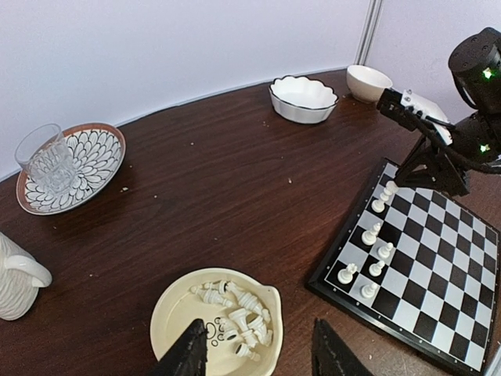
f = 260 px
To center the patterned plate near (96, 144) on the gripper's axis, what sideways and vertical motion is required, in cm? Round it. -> Left by 29 cm, up by 0 cm
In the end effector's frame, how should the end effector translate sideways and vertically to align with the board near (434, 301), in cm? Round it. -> Right by 22 cm, down by 14 cm
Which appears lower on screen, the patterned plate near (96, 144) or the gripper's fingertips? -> The gripper's fingertips
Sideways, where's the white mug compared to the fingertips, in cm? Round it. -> Left by 26 cm
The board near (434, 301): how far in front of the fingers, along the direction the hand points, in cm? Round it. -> 13 cm
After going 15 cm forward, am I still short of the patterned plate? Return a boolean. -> True
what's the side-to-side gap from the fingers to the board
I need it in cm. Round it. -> Right by 22 cm
